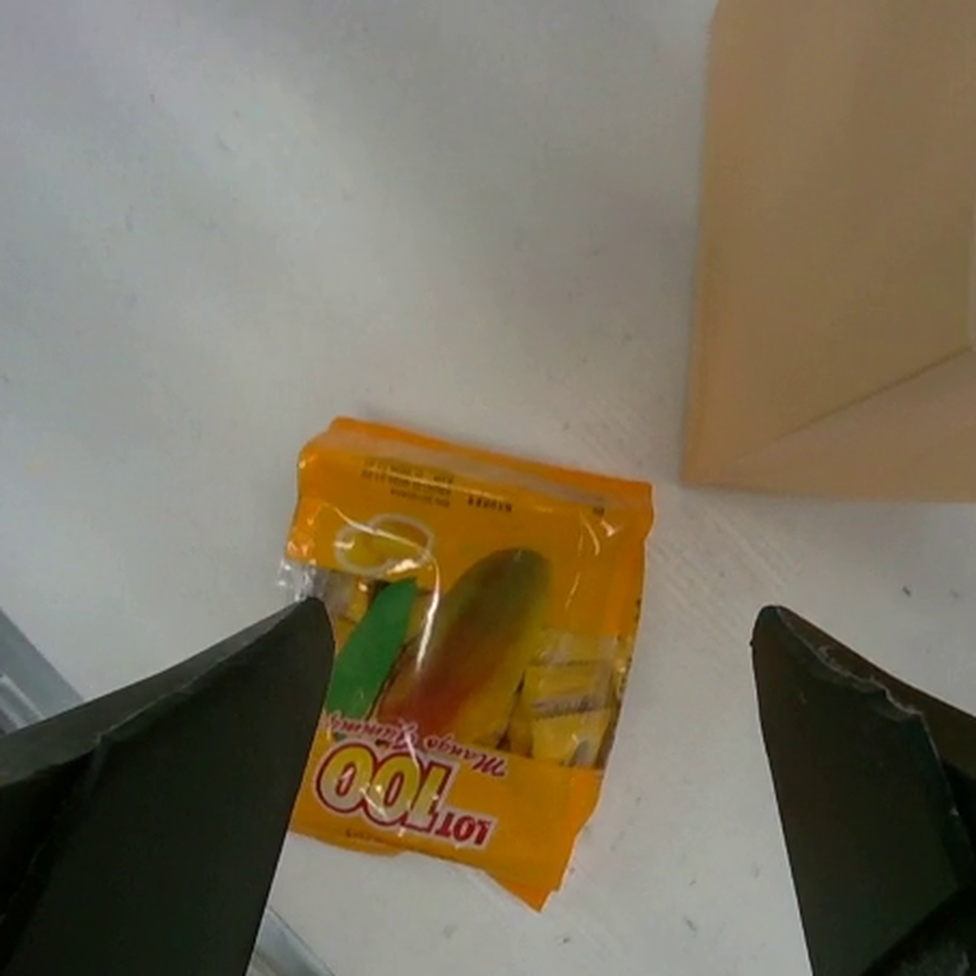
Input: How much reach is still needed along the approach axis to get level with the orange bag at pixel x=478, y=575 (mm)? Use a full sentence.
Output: The forward offset of the orange bag at pixel x=478, y=575 from the gripper's fingertips along the approach axis is 97 millimetres.
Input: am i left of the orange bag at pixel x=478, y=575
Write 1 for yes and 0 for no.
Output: 0
